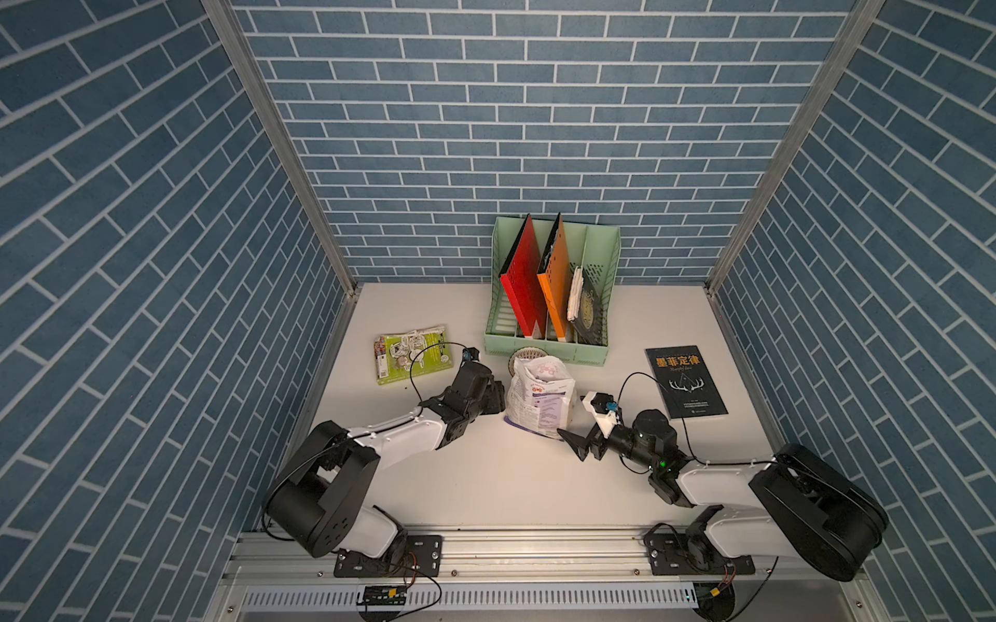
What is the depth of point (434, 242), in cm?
114.5
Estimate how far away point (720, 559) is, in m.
0.64
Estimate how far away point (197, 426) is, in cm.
66.6
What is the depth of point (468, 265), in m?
1.21
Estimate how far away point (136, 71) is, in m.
0.55
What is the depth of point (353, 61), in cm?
78.3
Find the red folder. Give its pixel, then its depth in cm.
(523, 284), 86.4 cm
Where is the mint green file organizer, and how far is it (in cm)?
(596, 246), 105.0 cm
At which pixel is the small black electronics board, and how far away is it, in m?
(390, 594), 0.728 m
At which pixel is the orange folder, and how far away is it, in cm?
(556, 282), 93.5 cm
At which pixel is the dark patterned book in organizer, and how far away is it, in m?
(590, 327), 0.995 m
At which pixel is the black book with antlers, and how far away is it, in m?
(687, 390), 0.985 m
